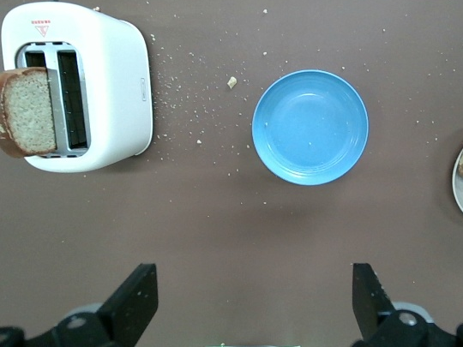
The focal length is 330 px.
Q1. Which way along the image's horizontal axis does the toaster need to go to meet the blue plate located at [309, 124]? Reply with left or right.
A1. Right.

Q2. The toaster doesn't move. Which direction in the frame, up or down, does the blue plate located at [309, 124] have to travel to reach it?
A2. Up.

